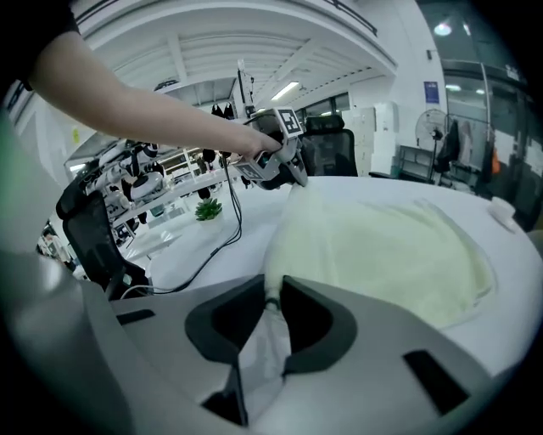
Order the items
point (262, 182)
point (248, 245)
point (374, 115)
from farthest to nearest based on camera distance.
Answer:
1. point (374, 115)
2. point (262, 182)
3. point (248, 245)

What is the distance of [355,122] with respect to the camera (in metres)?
2.244

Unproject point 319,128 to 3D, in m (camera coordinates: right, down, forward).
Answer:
(0.385, -0.730, 0.922)

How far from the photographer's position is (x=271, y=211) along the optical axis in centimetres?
34.6

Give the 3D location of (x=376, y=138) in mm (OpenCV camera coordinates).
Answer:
(2159, -1627, 2008)

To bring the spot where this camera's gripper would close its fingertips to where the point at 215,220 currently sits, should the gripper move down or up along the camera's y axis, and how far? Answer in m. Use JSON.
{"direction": "up", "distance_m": 0.041}

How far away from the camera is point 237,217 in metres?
0.349

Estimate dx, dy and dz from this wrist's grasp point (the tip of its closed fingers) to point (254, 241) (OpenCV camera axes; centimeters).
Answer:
(-3.0, 0.0, 14.3)

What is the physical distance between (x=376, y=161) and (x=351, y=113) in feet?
4.180

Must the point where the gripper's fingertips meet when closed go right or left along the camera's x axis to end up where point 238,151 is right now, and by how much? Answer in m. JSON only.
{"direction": "left", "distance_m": 0.057}

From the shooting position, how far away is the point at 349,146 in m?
0.930

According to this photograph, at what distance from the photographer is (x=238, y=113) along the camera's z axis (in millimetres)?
1222

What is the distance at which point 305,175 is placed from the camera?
0.290 m

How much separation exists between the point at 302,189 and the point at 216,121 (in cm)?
21.9

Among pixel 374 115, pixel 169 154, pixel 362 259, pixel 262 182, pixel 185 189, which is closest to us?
pixel 362 259

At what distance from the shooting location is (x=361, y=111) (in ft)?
6.624

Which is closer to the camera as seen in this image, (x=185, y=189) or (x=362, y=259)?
(x=362, y=259)

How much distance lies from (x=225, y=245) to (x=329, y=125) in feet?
3.935

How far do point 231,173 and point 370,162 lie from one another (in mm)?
2990

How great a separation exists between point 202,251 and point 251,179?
18.7 cm

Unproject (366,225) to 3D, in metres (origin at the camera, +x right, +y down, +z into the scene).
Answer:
(0.181, 0.020, 0.218)

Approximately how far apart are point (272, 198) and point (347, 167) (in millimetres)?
911

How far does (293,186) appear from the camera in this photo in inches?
11.95

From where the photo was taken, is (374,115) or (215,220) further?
(374,115)

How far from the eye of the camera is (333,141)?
94.2 centimetres

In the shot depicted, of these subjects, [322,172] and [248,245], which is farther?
[322,172]

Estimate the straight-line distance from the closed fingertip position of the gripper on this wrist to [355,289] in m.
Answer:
0.120
